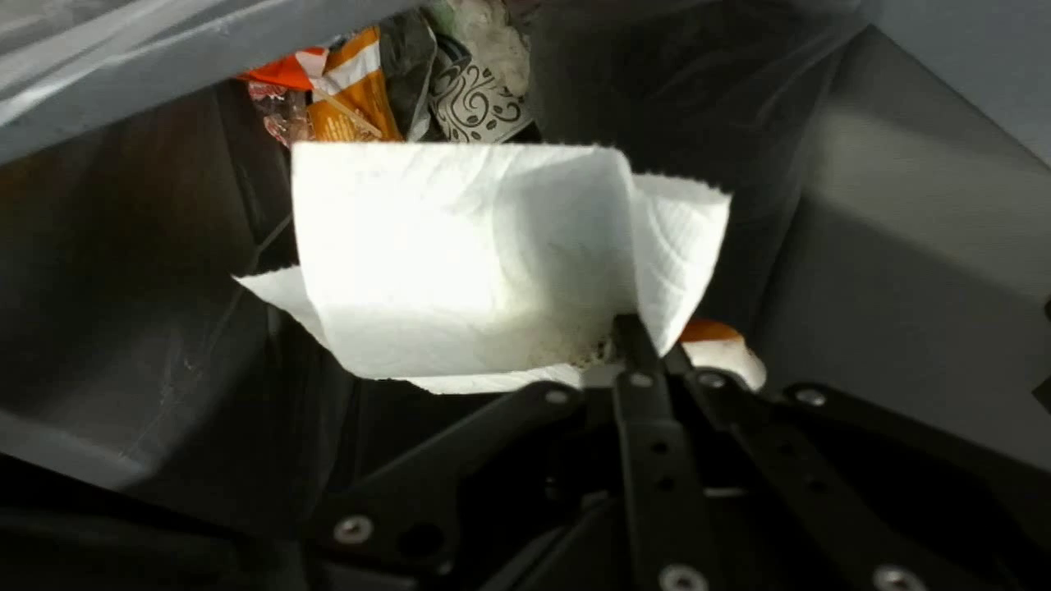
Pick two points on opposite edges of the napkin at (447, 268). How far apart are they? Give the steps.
True span ≈ 11.6 cm
Endpoints: (299, 266), (714, 272)
Span in the image = √((714 - 299)² + (272 - 266)²) = 415 px
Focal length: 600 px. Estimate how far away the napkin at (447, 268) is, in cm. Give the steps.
Depth = focal length · true span / span in the image = 600 · 11.6 / 415 = 16.8 cm
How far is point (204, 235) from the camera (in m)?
0.362
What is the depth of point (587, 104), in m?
0.327
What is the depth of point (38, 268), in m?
0.256
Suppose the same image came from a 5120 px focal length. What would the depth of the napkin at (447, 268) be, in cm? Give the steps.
Depth = focal length · true span / span in the image = 5120 · 11.6 / 415 = 143.1 cm
